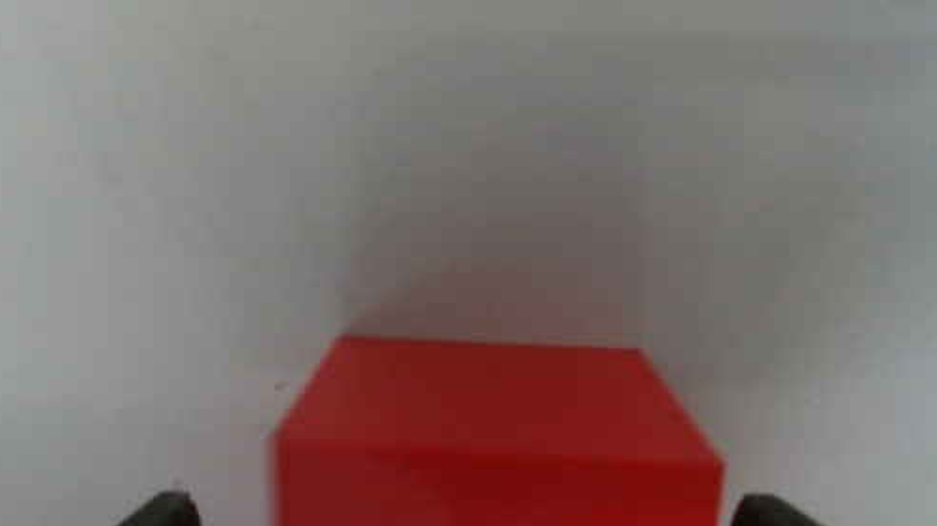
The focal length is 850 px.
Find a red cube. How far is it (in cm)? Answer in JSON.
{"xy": [496, 502], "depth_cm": 10.3}
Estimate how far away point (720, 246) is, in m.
0.13
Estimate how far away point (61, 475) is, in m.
0.15
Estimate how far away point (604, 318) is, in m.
0.14
